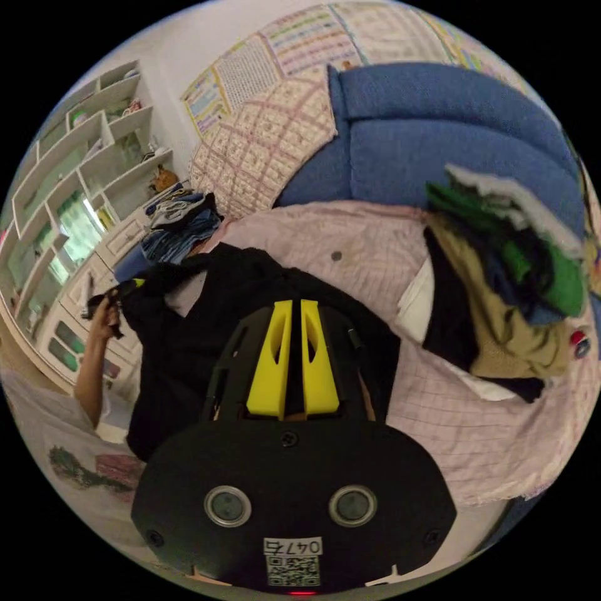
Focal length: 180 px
more distant: point (395, 159) or point (353, 164) = Point (353, 164)
more distant: point (235, 178) or point (221, 227) = Point (221, 227)
estimated 3D distance, point (235, 178) to point (308, 190) = 48.3cm
depth of point (162, 205) = 77.4cm
straight-line distance point (353, 164) to point (276, 238) = 46.6cm
point (308, 190) depth (from camera) = 71.2cm
point (276, 238) distance from viewpoint = 70.8cm
